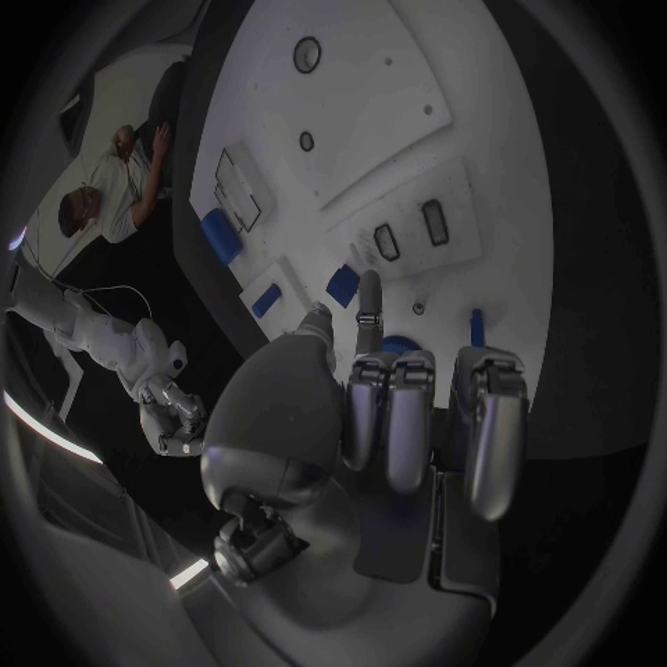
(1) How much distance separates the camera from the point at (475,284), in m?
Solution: Somewhere near 0.117 m.
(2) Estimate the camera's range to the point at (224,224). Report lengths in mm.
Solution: Looks like 220 mm.
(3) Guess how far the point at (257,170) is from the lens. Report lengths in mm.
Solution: Looks like 155 mm.
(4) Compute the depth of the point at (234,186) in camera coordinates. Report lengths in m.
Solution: I'd estimate 0.161 m.
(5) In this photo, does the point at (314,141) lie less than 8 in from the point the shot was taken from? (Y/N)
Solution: Y.
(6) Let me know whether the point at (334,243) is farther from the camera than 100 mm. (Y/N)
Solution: Y.
